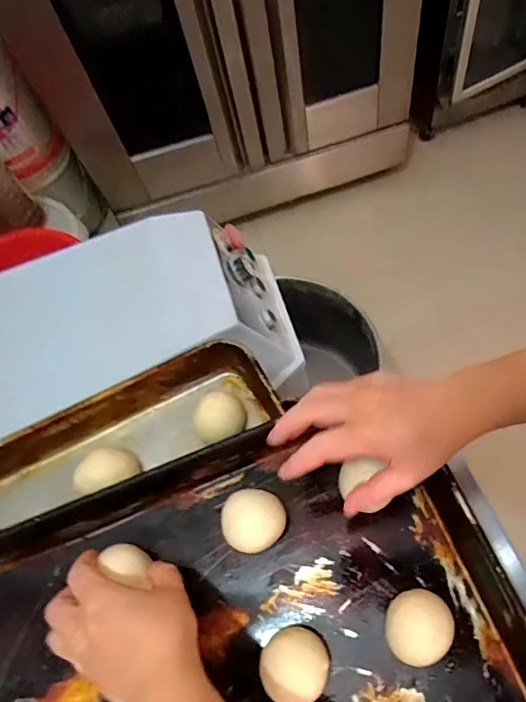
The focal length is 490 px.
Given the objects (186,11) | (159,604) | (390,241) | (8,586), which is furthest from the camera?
(390,241)

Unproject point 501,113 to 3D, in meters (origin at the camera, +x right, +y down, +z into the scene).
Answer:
(0.903, -0.865, 1.758)

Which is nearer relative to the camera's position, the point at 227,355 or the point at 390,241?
the point at 227,355

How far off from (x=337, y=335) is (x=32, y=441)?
787 millimetres

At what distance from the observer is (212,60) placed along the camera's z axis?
136.6 cm

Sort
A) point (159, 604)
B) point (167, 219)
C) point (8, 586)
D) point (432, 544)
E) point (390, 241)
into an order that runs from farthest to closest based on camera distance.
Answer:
point (390, 241)
point (167, 219)
point (8, 586)
point (432, 544)
point (159, 604)

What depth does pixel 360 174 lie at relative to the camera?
1.833 meters

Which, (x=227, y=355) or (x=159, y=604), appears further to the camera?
(x=227, y=355)

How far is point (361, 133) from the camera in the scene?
5.460 ft

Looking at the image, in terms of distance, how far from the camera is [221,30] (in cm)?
133.0

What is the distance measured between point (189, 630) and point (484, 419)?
0.266 m

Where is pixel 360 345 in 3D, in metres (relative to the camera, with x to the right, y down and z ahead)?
(0.257, -0.006, 1.192)

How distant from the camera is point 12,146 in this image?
1.609 metres

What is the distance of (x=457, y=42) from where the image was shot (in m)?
1.758

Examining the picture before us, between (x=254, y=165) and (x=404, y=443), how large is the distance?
146.0 centimetres

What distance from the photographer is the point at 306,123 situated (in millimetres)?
1598

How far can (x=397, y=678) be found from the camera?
35.9 cm

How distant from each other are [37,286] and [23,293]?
23mm

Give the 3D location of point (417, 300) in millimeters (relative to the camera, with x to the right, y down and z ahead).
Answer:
(759, -226, 2243)

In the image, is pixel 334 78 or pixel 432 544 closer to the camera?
pixel 432 544

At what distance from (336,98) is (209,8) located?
16.54 inches

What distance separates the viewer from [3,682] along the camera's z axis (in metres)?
0.421

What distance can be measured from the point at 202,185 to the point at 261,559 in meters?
1.394
